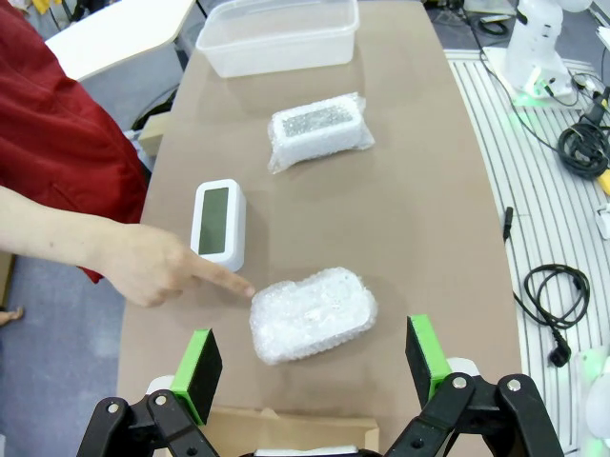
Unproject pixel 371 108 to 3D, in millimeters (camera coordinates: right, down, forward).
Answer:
(116, -230, 595)

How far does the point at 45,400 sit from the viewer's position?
4.522 ft

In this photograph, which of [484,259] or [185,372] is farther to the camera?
[484,259]

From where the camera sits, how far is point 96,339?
4.889 feet

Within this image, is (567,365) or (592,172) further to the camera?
(592,172)

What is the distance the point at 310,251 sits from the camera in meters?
0.502

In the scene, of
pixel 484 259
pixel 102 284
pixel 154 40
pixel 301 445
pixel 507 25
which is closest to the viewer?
pixel 301 445

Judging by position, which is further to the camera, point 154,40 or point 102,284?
point 102,284

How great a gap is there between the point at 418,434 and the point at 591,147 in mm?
868

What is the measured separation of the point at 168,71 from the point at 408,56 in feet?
7.075

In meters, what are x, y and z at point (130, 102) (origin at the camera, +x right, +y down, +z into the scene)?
(-1.279, -0.955, 2.156)

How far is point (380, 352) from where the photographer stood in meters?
0.428

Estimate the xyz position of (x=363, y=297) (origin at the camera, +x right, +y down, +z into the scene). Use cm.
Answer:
(6.7, 7.5, 40.5)

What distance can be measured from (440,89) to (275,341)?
0.539 metres

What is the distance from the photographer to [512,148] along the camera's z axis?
670 millimetres

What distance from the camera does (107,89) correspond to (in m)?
2.300

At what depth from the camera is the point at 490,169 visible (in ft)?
2.147

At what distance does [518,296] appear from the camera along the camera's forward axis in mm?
543

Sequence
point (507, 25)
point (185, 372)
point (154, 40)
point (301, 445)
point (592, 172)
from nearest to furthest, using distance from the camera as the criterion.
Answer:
point (185, 372)
point (301, 445)
point (592, 172)
point (154, 40)
point (507, 25)

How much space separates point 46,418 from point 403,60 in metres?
2.274

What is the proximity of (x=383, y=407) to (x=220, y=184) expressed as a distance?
39.7 cm

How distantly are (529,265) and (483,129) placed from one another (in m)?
0.327

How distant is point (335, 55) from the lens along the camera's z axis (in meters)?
0.623
